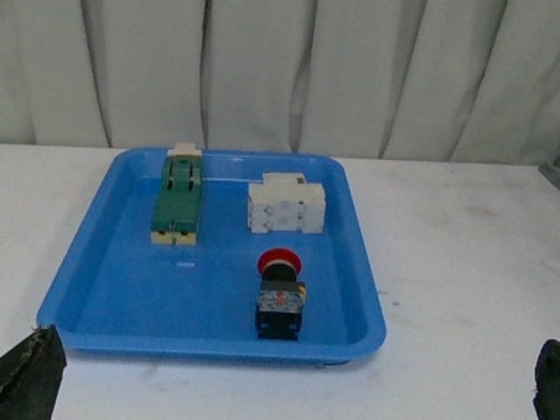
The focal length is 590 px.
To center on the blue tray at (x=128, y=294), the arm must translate left.
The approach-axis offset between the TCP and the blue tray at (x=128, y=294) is 32.9 centimetres.
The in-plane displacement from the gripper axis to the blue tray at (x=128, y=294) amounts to 10.3 centimetres left and 24.8 centimetres down.
